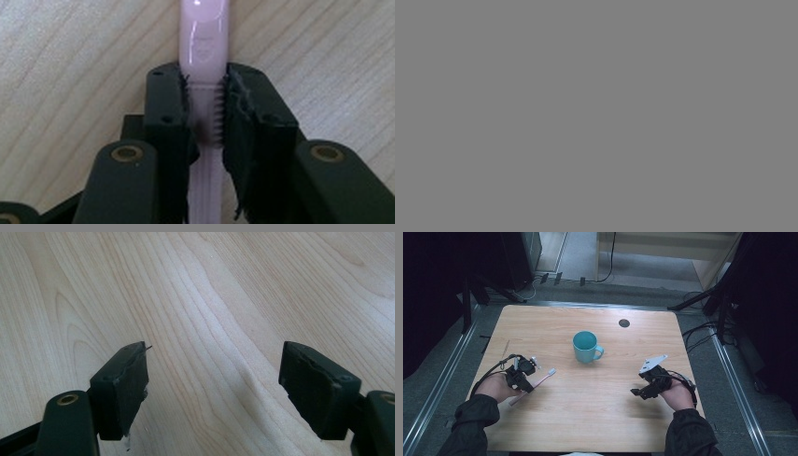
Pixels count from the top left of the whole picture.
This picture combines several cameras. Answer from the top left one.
Tell me how far it is between the toothbrush at [203, 12] and the surface at [28, 38].
Close to 0.049m.
Looking at this photo, what's the depth of the surface at [247, 193]?
0.081m from the camera.
How far from the surface at [89, 25] is the surface at [247, 193]?
Somewhere around 0.059m.
Could you check if the toothbrush at [203, 12] is closer to the camera than 0.1m? (Y/N)
Y
Guess how far the surface at [89, 25] is from the lens.
Looks like 0.099m.
Estimate the distance that separates the surface at [383, 63] and the surface at [16, 172].
approx 0.112m
Q: distance between the surface at [203, 191] and the surface at [155, 19]?
Close to 0.047m.
Estimate how far from the lens the surface at [28, 38] is.
The depth is 0.098m.
